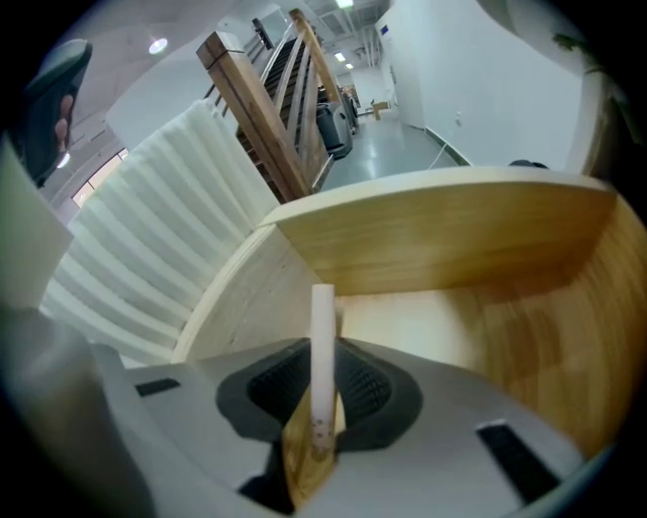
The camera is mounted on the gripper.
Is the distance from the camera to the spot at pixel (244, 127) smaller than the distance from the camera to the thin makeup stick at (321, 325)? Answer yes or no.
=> no
